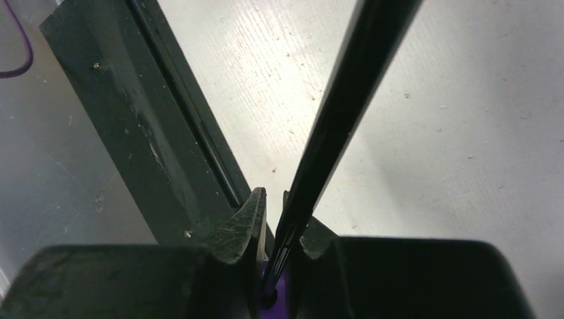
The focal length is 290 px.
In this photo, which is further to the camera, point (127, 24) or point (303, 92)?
point (127, 24)

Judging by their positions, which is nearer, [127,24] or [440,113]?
[440,113]

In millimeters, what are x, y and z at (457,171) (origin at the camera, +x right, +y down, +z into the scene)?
(168, 12, 271)

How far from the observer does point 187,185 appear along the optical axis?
363 millimetres

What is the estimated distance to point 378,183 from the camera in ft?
0.969

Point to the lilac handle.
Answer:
[279, 294]

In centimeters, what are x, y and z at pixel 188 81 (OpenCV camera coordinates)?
(-10.5, -8.9, 33.1)

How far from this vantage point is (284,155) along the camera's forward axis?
318 mm

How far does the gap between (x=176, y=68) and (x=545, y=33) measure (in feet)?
1.136

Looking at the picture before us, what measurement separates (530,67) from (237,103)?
10.53 inches

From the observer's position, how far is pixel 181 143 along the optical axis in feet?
1.154

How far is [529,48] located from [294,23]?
0.200 meters

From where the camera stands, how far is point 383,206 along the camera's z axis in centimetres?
29.9

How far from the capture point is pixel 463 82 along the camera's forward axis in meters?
0.252

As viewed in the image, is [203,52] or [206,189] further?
[206,189]

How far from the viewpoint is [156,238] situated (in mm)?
399

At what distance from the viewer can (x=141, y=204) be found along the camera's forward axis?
392mm
